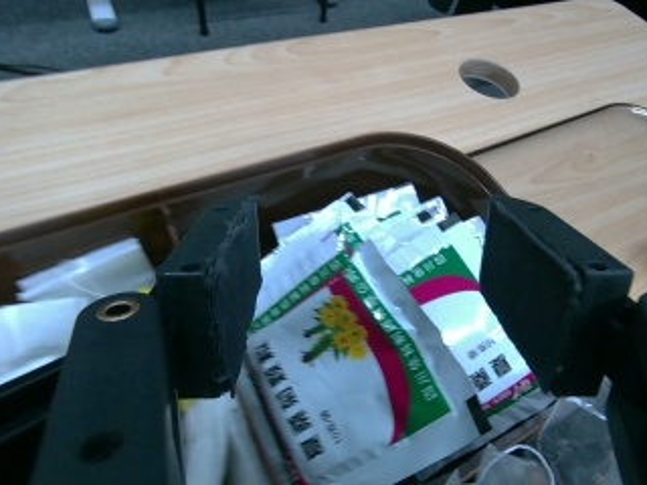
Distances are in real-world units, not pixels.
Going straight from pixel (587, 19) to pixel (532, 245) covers 0.46 m.
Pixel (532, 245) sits 0.09 m from the camera.
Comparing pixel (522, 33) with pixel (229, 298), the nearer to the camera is pixel (229, 298).
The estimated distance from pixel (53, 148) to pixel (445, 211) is 0.21 m.
